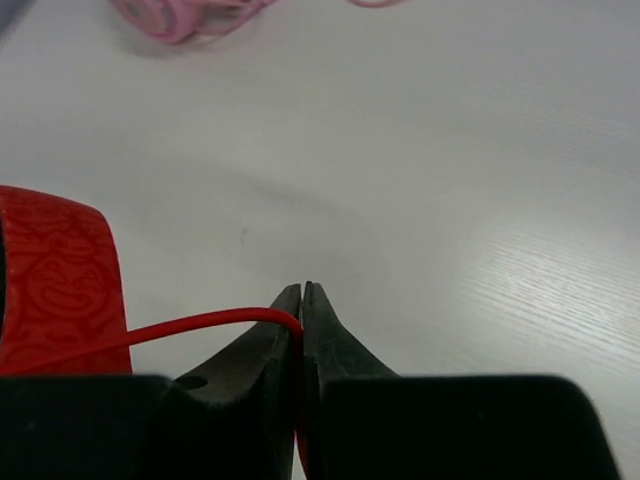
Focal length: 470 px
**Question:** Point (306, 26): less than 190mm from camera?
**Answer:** no

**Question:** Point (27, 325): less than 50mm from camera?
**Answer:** no

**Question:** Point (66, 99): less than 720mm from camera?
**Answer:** yes

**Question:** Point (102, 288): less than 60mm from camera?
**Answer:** no

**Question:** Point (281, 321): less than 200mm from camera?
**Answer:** yes

